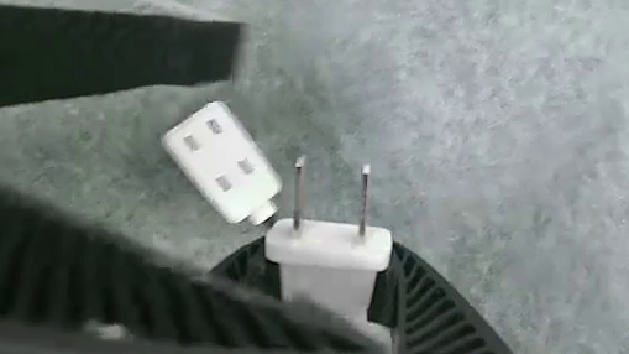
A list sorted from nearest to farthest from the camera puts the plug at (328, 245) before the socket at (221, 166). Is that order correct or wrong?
Correct
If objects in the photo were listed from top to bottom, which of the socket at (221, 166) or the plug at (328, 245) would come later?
The plug
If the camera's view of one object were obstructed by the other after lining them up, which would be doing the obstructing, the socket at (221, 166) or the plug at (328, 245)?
The plug
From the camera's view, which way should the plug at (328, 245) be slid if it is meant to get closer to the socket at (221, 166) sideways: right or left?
Left
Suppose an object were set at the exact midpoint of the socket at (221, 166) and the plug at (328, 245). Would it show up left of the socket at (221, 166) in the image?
No
